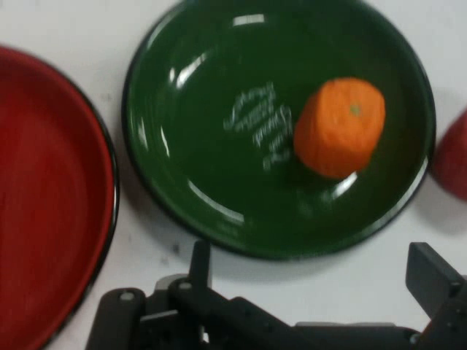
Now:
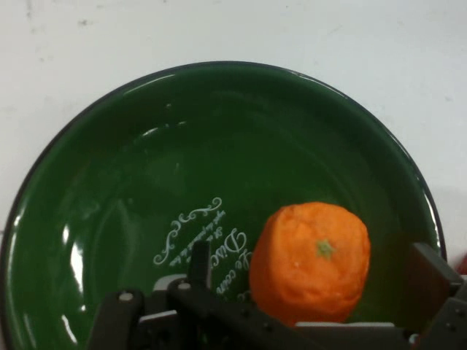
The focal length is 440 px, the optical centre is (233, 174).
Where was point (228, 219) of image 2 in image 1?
[278, 99]
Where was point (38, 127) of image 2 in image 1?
[128, 25]
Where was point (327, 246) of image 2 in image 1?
[356, 107]
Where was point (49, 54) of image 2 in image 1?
out of view
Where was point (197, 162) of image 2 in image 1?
[254, 57]
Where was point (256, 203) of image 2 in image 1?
[299, 89]
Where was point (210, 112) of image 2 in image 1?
[265, 18]
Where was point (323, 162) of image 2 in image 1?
[351, 60]
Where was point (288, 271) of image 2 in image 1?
[329, 123]
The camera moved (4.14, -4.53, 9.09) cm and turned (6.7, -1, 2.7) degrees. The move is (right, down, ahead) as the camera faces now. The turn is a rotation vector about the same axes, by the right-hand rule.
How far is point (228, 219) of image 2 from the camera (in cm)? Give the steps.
Match in image 1: (278, 99)
Lens distortion: small
Corrected for the turn = (278, 99) rotated by (-6.7, 1, -2.7) degrees = (283, 149)
Shift in y = 149 − 219 = -70 px
Pixels from centre = 149 − 174 = -25 px
Depth = (focal length × move down − pixels from centre × move ahead) ÷ shift = (440 × (-4.53) − (-25) × 9.09) ÷ (-70) = (-1993.2 − (-227.25)) ÷ (-70) = -1765.95 ÷ (-70) = 25.2 cm
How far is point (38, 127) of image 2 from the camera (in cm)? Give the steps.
Match in image 1: (128, 25)
Lens distortion: small
Corrected for the turn = (128, 25) rotated by (-6.7, 1, -2.7) degrees = (134, 86)
Shift in x = 134 − 38 = 96 px
Pixels from centre = 134 − 233 = -99 px
Depth = (focal length × move right − pixels from centre × move ahead) ÷ shift = (440 × 4.14 − (-99) × 9.09) ÷ 96 = (1821.6 − (-899.91)) ÷ 96 = 2721.51 ÷ 96 = 28.3 cm
